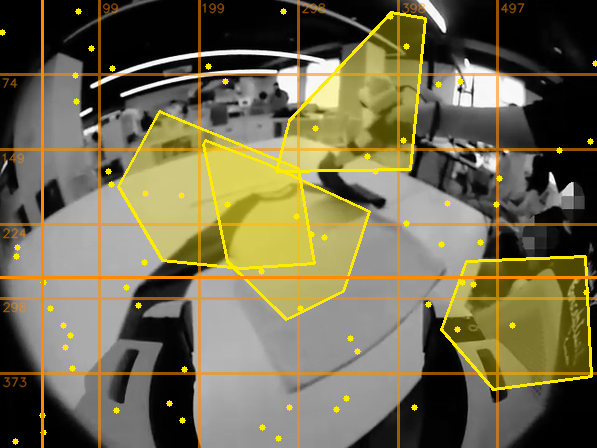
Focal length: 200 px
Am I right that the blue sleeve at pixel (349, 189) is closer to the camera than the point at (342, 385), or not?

no

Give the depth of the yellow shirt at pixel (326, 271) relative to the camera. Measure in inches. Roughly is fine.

12

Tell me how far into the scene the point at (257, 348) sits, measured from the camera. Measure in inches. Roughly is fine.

7

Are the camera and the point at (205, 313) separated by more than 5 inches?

yes

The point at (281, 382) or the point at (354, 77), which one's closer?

point at (281, 382)

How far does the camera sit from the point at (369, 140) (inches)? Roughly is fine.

12

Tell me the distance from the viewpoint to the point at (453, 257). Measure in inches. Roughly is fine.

12

